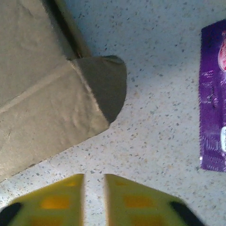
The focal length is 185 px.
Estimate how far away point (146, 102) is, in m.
0.19
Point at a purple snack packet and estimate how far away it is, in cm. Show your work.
Pixel: (218, 127)
Edge pixels: (220, 21), (220, 171)
Size in pixels = 171 - 21 = 150 px
Physical size ≈ 13.6 cm
Depth = focal length · physical size / size in pixels = 185 · 13.6 / 150 = 16.8 cm
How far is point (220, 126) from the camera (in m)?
0.17
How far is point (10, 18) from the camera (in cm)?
14.2
